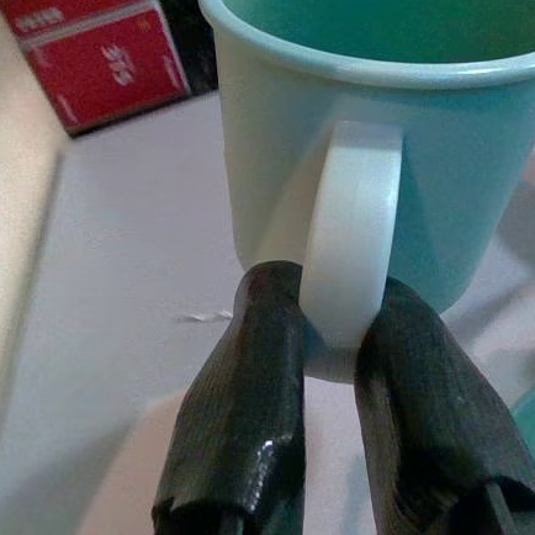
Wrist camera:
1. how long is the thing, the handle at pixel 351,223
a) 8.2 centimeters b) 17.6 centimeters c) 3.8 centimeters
c)
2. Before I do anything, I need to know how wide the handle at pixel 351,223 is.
1.3 centimeters
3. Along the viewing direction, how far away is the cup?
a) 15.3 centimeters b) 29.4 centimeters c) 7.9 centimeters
c)
